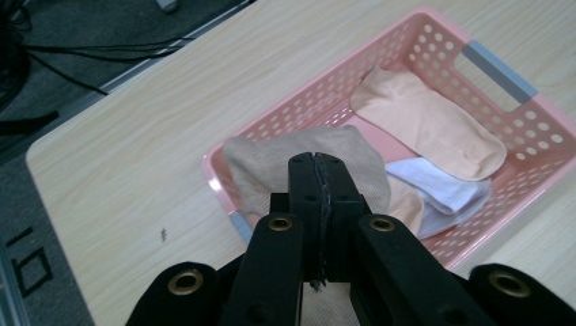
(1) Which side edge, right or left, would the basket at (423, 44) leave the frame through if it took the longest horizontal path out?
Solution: left
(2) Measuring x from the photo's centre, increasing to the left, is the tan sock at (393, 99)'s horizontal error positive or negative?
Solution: negative
